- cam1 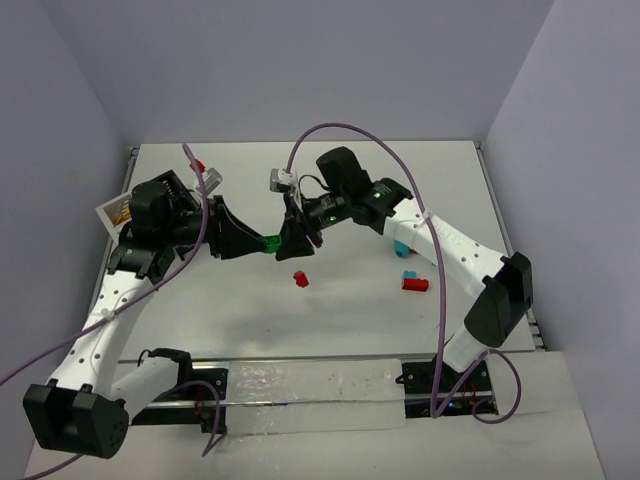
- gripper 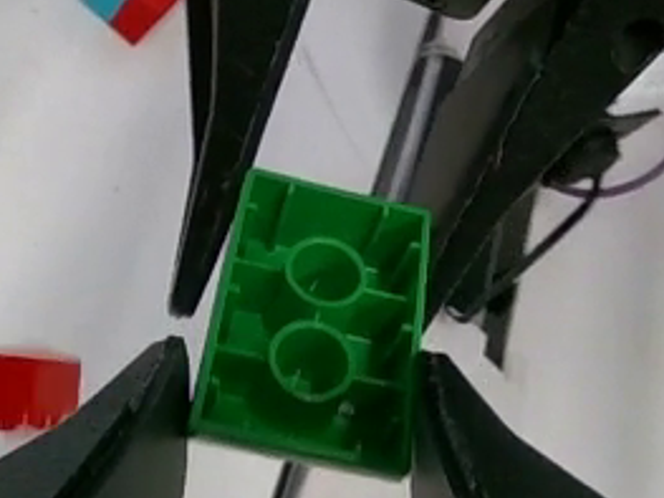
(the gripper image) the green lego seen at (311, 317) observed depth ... 15.2 cm
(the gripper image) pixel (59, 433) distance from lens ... 10.6 cm
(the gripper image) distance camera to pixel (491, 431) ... 10.8 cm
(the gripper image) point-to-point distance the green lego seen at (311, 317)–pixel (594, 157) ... 43.2 cm
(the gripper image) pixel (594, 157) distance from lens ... 55.2 cm
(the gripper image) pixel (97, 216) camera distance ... 48.8 cm
